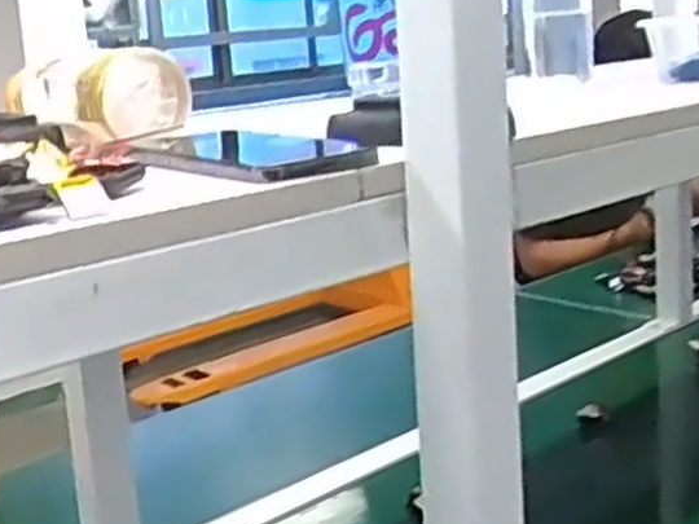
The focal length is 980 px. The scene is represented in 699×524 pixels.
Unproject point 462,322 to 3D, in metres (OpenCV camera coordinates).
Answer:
(0.058, 0.031, 0.506)

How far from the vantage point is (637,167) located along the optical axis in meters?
1.564

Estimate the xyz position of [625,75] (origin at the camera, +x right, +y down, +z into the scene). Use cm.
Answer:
(26.3, -17.8, 93.4)

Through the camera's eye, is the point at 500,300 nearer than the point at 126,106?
Yes

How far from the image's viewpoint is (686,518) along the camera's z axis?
1.380m

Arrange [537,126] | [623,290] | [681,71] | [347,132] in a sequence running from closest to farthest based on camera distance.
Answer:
1. [347,132]
2. [681,71]
3. [537,126]
4. [623,290]

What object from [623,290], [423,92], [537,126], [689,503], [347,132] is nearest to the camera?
[423,92]

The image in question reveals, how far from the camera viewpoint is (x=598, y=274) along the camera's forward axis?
1672 millimetres

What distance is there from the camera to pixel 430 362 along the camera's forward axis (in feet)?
1.728

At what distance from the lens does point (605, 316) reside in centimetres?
150.8

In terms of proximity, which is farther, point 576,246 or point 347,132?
point 576,246

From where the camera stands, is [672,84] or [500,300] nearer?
[500,300]

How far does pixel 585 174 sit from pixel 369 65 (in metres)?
1.124

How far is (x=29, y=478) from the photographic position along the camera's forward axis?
1108 millimetres

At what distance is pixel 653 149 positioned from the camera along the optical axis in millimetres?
1498

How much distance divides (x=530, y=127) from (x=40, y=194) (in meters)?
0.735

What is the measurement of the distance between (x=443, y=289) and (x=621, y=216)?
1.296 meters

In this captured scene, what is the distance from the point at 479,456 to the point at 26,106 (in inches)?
15.38

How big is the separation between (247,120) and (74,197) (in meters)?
0.276

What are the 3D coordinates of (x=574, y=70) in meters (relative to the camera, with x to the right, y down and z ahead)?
(0.212, -0.181, 0.922)

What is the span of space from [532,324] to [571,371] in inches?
3.77

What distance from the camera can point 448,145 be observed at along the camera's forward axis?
1.600 feet

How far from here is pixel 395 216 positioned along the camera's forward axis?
52.1 centimetres
